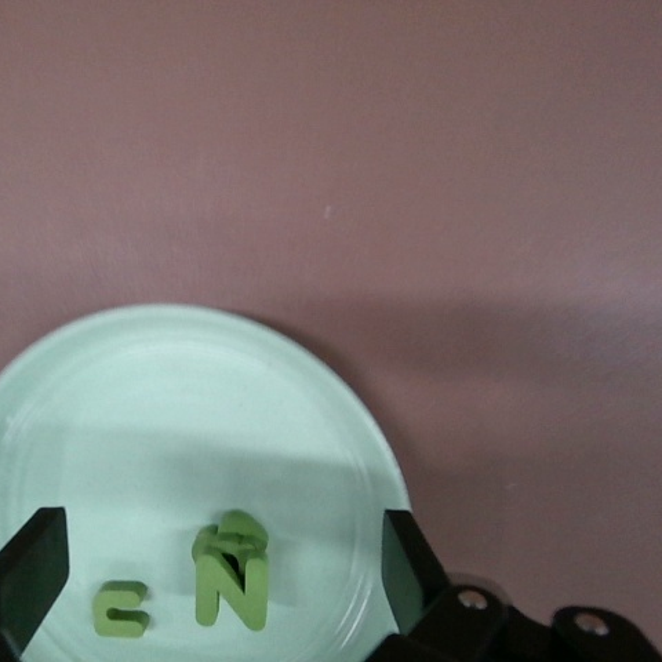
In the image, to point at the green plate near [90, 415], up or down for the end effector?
Up.

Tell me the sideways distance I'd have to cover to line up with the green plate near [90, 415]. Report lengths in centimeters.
7 cm left.

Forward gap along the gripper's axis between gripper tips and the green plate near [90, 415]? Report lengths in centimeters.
8 cm.

